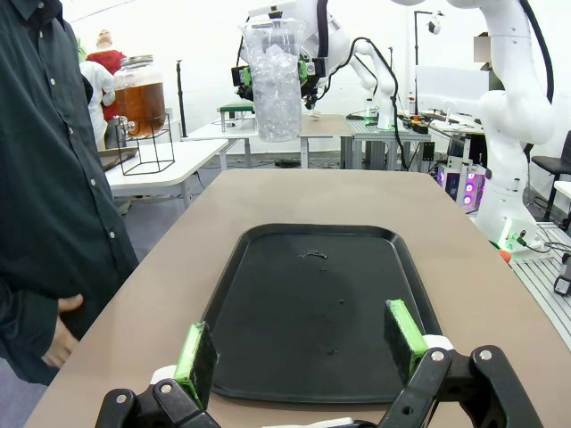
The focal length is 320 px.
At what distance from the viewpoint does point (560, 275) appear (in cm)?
52.1

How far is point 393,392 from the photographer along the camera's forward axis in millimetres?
264

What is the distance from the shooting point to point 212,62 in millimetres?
3138

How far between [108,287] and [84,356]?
0.192 m

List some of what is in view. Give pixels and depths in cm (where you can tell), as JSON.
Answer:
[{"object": "wire stand", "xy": [152, 152]}, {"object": "glass dispenser jar", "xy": [141, 64]}, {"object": "drink", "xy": [143, 106], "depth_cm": 86.5}]

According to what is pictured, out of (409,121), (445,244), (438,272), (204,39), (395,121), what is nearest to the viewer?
(438,272)

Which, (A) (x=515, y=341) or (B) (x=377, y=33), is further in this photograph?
(B) (x=377, y=33)

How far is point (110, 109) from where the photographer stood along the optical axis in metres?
2.504

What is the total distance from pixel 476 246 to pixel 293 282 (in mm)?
327

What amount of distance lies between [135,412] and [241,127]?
2.487 meters

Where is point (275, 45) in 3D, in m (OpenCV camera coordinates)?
(-0.013, -0.200, 0.336)

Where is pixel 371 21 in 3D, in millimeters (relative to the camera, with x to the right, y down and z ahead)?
(883, -2047, 2839)

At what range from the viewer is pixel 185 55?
3.117m

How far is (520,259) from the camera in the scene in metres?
0.662

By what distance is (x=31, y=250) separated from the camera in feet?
1.121

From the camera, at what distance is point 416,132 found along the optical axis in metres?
2.220

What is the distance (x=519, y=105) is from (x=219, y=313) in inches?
27.81
